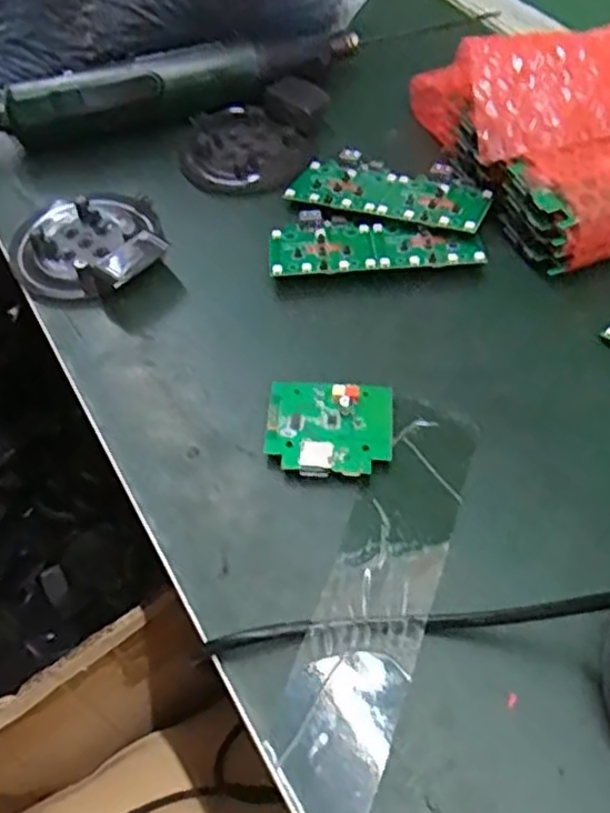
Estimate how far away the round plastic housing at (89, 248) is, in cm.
44.4
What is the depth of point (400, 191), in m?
0.445
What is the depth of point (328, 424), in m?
0.354
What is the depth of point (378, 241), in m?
0.424
